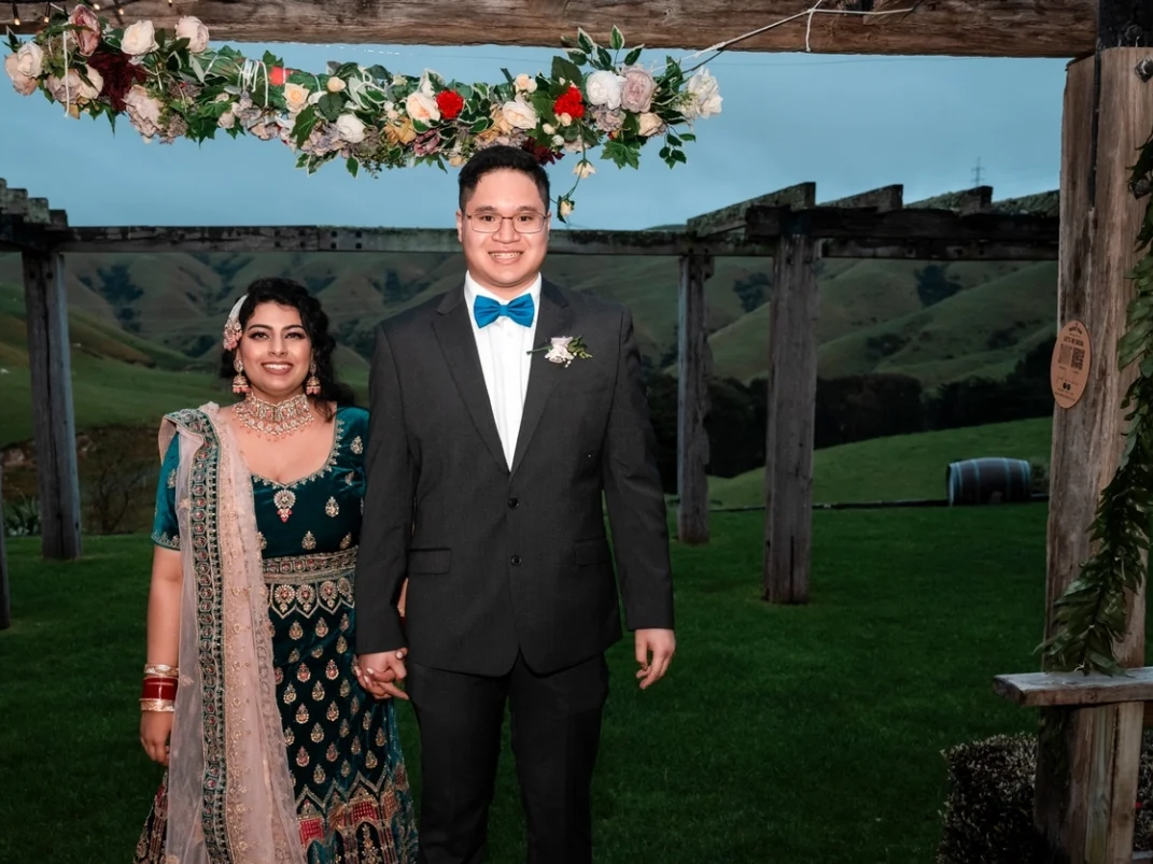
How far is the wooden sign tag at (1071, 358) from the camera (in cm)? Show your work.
Opposite edges: (1073, 319), (1068, 408)
True size: about 30.8 cm
Size in the image = sqrt((1073 - 1068)^2 + (408 - 319)^2) = 89 px
Focal length: about 1150 px
Depth = focal length * true size / size in the image = 1150 * 30.8 / 89 = 398.0 cm
